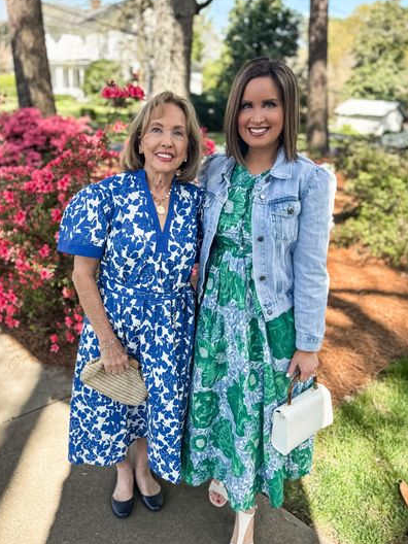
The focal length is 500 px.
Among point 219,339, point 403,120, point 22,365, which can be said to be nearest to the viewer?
point 219,339

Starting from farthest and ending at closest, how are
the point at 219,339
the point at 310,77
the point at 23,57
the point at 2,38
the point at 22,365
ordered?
1. the point at 2,38
2. the point at 310,77
3. the point at 23,57
4. the point at 22,365
5. the point at 219,339

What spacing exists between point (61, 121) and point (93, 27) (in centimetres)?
3708

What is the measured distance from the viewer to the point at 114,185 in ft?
5.95

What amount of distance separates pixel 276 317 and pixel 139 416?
786mm

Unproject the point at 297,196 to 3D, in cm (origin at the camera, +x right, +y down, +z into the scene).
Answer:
(33, -27, 175)

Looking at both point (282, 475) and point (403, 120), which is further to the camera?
point (403, 120)

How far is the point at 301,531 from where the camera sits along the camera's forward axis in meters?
2.20

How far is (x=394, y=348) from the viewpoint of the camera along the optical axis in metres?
3.82

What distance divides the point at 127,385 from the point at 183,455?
0.48 m

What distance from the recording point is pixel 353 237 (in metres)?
5.74

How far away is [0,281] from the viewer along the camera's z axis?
395cm

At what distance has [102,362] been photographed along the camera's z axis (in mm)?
1883

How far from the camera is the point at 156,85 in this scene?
4.65 meters

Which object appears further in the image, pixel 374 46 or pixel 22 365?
pixel 374 46

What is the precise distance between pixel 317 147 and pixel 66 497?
10556 millimetres

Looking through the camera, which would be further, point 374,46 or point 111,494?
point 374,46

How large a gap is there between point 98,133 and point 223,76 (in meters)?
23.3

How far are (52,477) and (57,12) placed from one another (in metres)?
49.5

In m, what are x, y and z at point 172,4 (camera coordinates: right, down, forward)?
(-0.28, -2.40, 4.44)

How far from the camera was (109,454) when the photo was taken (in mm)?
2122

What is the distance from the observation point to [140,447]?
2.33m

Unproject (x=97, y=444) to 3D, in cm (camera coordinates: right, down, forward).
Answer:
(-45, 73, 209)
